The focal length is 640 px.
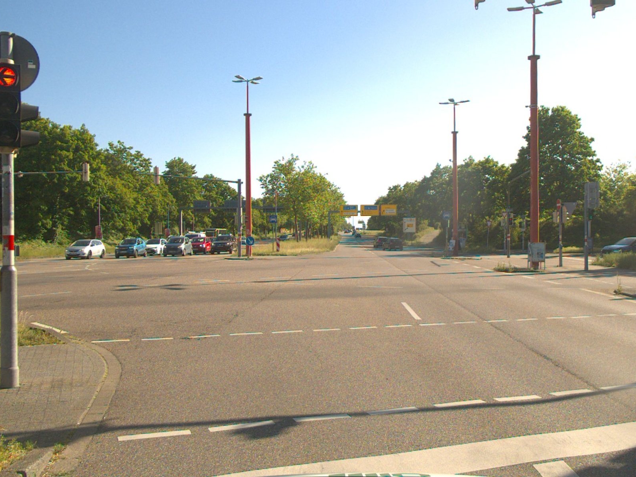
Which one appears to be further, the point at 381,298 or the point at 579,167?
the point at 579,167

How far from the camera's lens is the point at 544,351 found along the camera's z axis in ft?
29.2

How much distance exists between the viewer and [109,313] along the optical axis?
1324 centimetres

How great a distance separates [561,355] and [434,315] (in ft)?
14.7

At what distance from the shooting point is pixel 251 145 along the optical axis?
48.2 metres

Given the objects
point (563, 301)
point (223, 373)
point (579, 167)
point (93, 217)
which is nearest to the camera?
point (223, 373)

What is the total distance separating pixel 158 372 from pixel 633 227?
222ft

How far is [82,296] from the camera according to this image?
55.6 feet

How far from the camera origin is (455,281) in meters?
22.0

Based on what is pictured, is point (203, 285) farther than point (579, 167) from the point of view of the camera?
No

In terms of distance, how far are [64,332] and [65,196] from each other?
64.1m

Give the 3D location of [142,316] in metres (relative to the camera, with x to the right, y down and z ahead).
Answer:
(-3.43, 1.46, 12.72)

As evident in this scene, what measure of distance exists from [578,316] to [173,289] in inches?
433

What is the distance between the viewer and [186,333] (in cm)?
1067

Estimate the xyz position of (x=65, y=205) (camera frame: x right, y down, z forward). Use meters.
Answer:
(-27.31, -3.39, 70.81)

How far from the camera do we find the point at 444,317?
493 inches

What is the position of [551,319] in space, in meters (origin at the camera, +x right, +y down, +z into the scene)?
(4.52, 1.50, 12.25)

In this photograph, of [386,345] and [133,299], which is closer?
[386,345]

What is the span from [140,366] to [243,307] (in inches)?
243

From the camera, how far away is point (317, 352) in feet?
29.0

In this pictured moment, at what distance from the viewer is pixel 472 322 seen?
1184 cm

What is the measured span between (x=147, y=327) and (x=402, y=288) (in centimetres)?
951

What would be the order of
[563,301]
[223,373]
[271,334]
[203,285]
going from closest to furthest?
[223,373] < [271,334] < [563,301] < [203,285]
